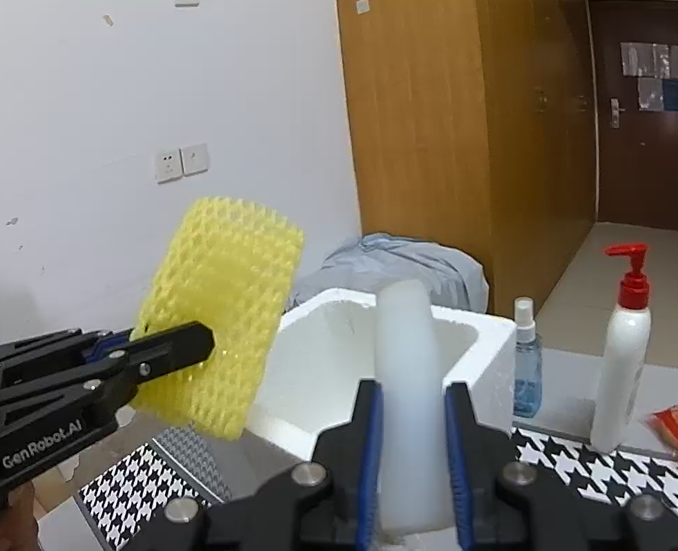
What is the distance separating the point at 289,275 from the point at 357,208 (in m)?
1.588

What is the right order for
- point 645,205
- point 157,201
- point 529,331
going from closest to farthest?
1. point 529,331
2. point 157,201
3. point 645,205

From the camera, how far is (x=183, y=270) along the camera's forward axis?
0.191 m

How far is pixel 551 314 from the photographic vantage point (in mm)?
1996

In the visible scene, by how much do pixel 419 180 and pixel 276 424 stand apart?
1.425 metres

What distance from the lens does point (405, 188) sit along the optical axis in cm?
158.9

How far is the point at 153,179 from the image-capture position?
109.8 centimetres

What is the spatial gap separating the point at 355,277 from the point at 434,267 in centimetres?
27.6

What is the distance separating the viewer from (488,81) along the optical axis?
125.3cm

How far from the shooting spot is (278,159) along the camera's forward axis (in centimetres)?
141.9

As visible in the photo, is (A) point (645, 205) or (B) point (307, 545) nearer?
(B) point (307, 545)

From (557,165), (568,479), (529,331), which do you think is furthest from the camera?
(557,165)

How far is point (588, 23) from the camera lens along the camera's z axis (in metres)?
2.679

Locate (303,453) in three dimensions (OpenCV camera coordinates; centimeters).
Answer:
(-2.0, 8.7, 19.6)

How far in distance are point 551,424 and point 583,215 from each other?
2939mm

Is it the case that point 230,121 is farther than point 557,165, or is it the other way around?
point 557,165

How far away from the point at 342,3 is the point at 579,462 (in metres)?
1.716

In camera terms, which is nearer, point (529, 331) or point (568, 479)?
point (568, 479)

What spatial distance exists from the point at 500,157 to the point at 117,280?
1.313 meters

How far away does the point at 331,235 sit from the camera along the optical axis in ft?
5.490

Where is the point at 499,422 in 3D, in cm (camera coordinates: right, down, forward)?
(11.3, 10.6, 27.6)

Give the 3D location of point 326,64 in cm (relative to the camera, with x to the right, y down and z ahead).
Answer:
(-7.3, -81.3, 150.0)

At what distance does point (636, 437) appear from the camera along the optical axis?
321mm
